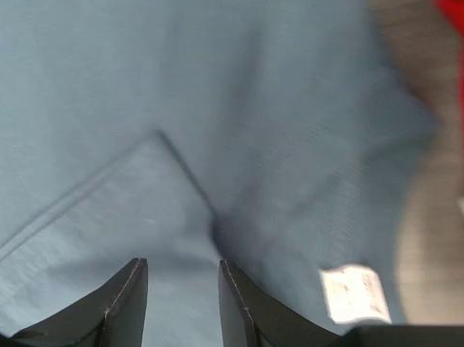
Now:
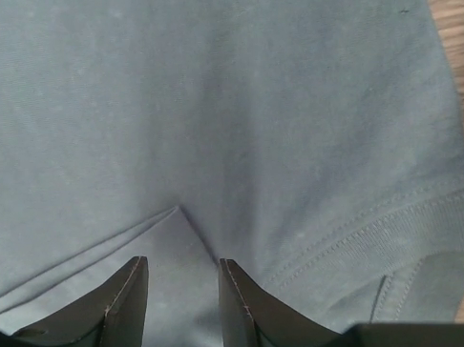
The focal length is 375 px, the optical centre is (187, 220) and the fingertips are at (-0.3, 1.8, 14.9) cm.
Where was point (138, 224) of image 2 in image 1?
[118, 158]
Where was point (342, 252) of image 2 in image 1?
[294, 158]
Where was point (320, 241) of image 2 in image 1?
[277, 151]
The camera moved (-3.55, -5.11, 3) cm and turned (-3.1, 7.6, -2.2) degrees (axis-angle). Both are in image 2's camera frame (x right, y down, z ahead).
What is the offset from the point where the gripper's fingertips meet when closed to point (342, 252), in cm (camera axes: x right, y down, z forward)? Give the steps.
In image 1: (294, 158)
Lens distortion: small
Without the rotation = (294, 158) rotated by (3.1, -7.6, 2.2) degrees = (245, 142)
Disparity in y = 142 − 252 = -110 px
Pixels from centre = 142 − 220 = -78 px
Depth = (focal length × move down − pixels from centre × move ahead) / disparity = (375 × (-5.11) − (-78) × 3) / (-110) = (-1916.25 − (-234)) / (-110) = -1682.25 / (-110) = 15.3 cm
Right of the camera = (x − centre x) × depth / focal length = (342 − 187) × 15.3 / 375 = 6.3 cm
Down from the camera = (y − centre y) × depth / focal length = (252 − 220) × 15.3 / 375 = 1.3 cm
From the fingertips = (right, down, depth) − fingertips = (6.3, 1.3, 15.3) − (-0.3, 1.8, 14.9) = (6.6, -0.5, 0.4) cm
Between the fingers? no
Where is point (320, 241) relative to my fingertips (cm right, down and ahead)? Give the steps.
In image 1: (277, 151)
Lens distortion: small
Without the rotation = (277, 151) rotated by (3.1, -7.6, 2.2) degrees = (229, 134)
Disparity in y = 134 − 241 = -107 px
Pixels from centre = 134 − 220 = -86 px
Depth = (focal length × move down − pixels from centre × move ahead) / disparity = (375 × (-5.11) − (-86) × 3) / (-107) = (-1916.25 − (-258)) / (-107) = -1658.25 / (-107) = 15.5 cm
Right of the camera = (x − centre x) × depth / focal length = (320 − 187) × 15.5 / 375 = 5.5 cm
Down from the camera = (y − centre y) × depth / focal length = (241 − 220) × 15.5 / 375 = 0.9 cm
From the fingertips = (right, down, depth) − fingertips = (5.5, 0.9, 15.5) − (-0.3, 1.8, 14.9) = (5.8, -0.9, 0.6) cm
Between the fingers? no
